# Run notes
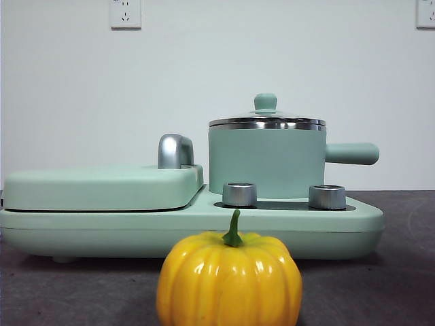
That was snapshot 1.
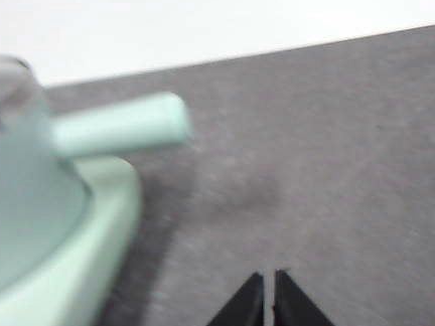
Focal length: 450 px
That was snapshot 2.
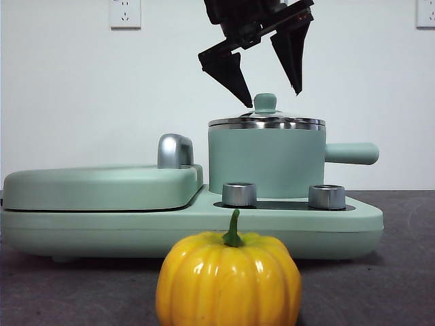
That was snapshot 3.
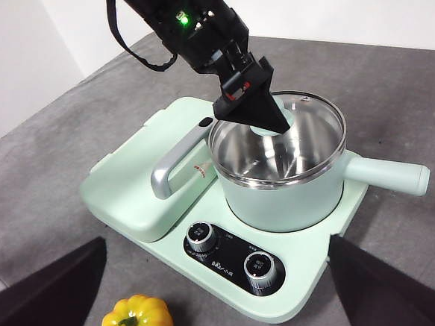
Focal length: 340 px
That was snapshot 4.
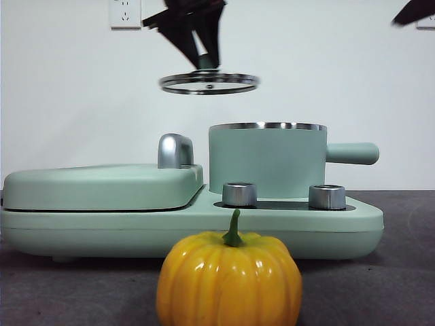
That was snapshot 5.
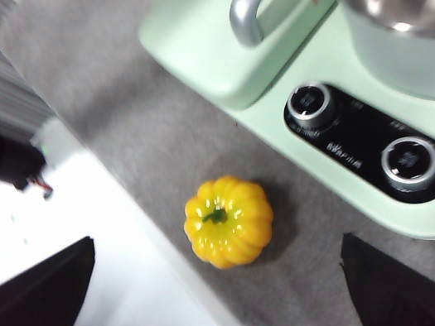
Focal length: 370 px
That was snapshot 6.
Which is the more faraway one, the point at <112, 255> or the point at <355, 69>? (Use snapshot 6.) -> The point at <112, 255>.
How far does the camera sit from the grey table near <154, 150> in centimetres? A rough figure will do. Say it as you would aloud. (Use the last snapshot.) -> Forty-five centimetres.
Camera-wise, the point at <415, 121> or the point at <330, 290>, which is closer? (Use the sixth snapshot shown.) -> The point at <415, 121>.
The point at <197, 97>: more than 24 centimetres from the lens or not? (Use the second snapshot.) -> Yes.
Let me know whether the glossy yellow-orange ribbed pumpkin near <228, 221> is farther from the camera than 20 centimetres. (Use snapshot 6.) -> Yes.
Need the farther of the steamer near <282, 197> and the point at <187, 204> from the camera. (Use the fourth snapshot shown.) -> The point at <187, 204>.
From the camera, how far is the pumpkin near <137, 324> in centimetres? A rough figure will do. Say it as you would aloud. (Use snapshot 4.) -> Thirty-seven centimetres.
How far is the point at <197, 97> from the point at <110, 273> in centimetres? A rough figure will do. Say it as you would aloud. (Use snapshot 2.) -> Thirty-four centimetres.
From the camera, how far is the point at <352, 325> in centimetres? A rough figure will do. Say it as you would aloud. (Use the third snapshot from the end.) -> Ten centimetres.
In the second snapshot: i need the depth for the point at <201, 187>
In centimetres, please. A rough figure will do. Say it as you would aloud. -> Forty-two centimetres.
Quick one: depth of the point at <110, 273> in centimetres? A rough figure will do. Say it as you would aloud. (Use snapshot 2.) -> Thirty centimetres.
